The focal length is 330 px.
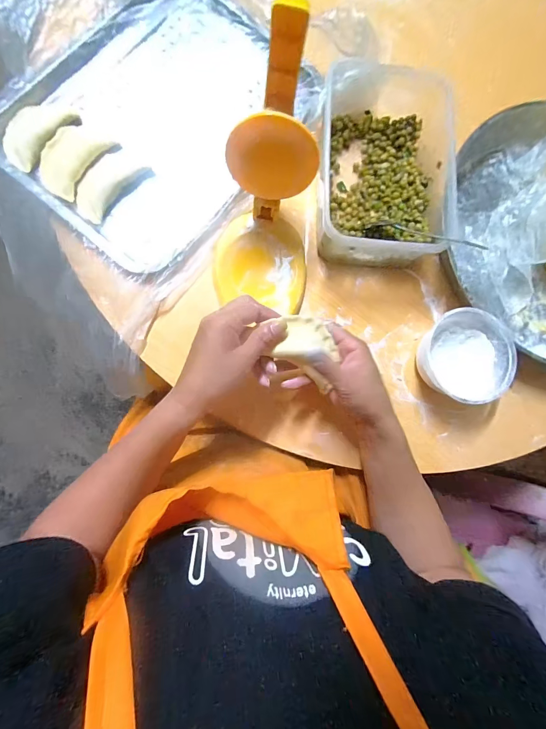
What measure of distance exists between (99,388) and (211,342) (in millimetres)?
987

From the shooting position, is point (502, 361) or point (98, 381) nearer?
point (502, 361)

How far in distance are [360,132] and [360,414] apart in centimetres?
40.9

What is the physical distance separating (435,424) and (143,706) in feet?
1.343

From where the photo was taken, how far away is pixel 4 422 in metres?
1.053

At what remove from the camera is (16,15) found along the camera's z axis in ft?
1.332

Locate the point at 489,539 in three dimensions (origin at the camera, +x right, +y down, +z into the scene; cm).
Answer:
(55.4, 44.7, 83.9)

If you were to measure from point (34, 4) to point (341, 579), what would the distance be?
2.356 ft

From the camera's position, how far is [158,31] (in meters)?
0.461

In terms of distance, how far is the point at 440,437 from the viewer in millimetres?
441

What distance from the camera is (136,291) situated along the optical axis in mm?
400

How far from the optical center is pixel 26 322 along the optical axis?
3.396 ft

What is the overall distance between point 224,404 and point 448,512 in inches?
31.06

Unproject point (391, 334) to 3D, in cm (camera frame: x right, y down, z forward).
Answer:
(16.3, -4.1, 45.3)

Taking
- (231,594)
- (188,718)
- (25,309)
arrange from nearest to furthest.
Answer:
(188,718) < (231,594) < (25,309)

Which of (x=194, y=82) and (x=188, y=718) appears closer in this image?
(x=188, y=718)

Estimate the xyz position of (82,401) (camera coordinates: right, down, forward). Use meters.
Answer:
(-0.644, 0.126, 1.106)

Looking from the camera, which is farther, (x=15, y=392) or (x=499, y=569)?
(x=15, y=392)

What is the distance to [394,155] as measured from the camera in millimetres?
464

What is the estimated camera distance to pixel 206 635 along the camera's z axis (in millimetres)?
189

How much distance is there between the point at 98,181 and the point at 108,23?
0.220 meters

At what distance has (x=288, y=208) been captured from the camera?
17.72 inches

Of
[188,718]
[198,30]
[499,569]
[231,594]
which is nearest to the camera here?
[188,718]
